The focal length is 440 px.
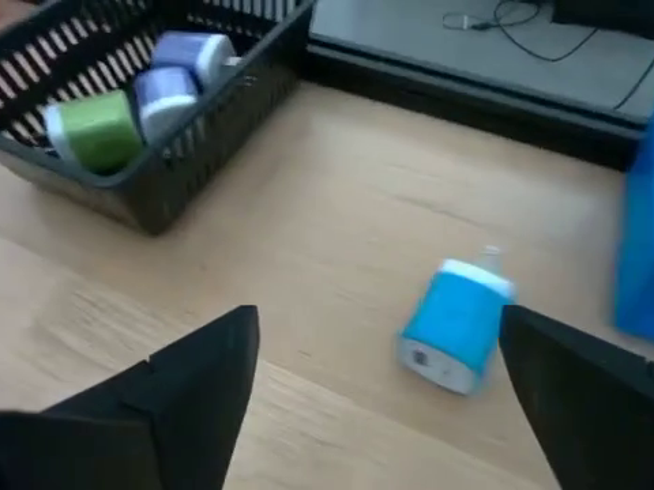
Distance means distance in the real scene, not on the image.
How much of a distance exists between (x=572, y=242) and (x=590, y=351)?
12.7cm

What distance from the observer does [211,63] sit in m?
0.216

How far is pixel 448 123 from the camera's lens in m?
0.231

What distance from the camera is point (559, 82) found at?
4.944ft

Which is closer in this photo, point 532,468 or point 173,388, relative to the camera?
point 173,388

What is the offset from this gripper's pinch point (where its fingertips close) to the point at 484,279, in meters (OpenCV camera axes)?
(0.039, -0.007, 0.035)

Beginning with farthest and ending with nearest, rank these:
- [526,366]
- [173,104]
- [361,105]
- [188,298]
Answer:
[361,105] → [173,104] → [188,298] → [526,366]

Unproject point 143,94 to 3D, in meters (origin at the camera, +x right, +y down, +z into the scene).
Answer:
(-0.084, -0.069, 0.203)

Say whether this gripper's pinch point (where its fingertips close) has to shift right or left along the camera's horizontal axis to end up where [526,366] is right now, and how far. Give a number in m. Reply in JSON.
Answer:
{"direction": "right", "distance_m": 0.030}

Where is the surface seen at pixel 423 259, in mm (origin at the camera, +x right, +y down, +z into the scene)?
(40, 6, 183)

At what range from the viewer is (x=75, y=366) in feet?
0.519

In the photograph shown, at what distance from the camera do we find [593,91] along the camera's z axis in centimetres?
147.5

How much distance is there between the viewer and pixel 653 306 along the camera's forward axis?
136 mm

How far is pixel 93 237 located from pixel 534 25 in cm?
201.8

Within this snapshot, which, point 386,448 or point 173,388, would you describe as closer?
point 173,388

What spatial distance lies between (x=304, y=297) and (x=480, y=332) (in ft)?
0.224

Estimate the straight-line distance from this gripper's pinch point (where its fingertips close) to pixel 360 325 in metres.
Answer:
0.059

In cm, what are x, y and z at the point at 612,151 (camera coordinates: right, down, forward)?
(13.4, -4.4, 20.3)

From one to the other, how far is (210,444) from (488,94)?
0.202m

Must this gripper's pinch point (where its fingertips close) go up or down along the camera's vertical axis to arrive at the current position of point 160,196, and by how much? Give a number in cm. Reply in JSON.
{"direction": "up", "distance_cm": 3.7}

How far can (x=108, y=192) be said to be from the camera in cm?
15.3

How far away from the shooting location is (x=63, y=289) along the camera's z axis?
0.176 meters

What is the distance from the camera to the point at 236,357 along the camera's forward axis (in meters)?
0.089

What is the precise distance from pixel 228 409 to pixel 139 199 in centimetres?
10.0

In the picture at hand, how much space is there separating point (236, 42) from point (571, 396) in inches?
9.62

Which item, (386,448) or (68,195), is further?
(68,195)

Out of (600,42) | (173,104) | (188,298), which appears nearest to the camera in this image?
(188,298)
